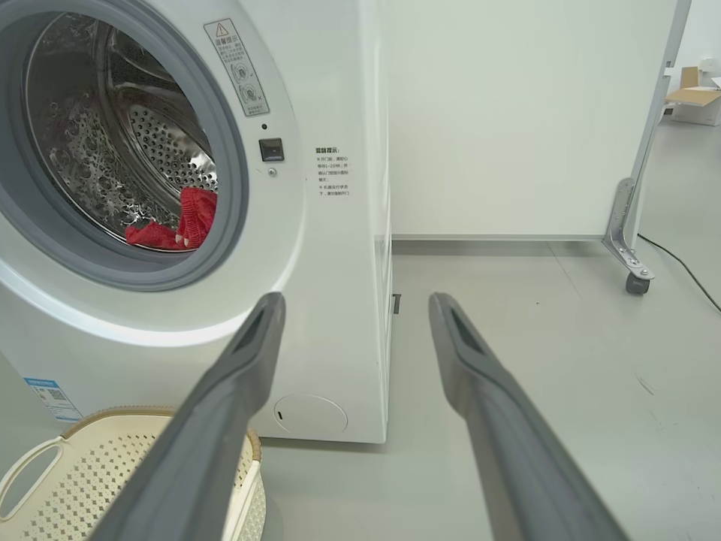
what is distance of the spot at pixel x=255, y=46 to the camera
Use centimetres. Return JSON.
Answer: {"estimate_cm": 30.8}
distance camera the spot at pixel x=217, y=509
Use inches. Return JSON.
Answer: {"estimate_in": 2.4}
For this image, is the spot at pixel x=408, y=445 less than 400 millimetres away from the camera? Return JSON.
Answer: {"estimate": false}
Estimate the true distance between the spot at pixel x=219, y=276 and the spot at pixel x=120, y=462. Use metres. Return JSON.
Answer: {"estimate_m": 0.336}
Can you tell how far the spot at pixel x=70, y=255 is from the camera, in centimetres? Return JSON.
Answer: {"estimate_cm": 43.2}
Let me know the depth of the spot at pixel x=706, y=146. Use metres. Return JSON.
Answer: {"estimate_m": 1.895}
